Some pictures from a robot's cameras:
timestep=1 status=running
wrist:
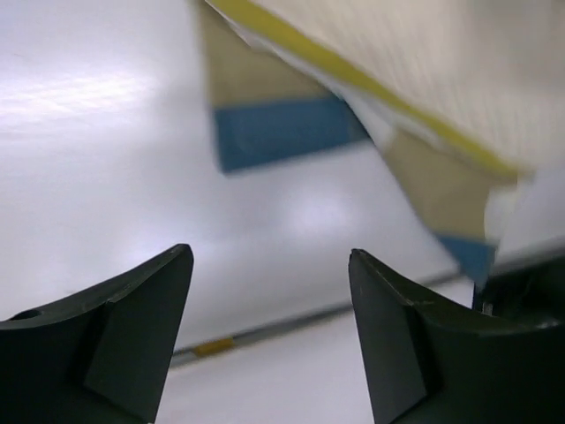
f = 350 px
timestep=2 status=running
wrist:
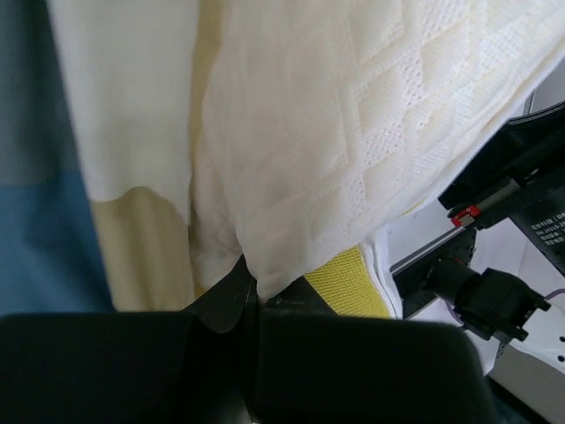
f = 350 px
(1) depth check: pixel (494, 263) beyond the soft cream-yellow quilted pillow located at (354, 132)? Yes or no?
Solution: yes
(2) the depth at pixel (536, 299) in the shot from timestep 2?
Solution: roughly 43.4 cm
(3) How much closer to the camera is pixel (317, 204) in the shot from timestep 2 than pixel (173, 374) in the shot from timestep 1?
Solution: 23.5 cm
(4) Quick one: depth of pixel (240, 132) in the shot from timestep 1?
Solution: roughly 28.8 cm
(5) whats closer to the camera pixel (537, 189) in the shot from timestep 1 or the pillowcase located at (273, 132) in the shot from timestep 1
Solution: the pillowcase located at (273, 132) in the shot from timestep 1
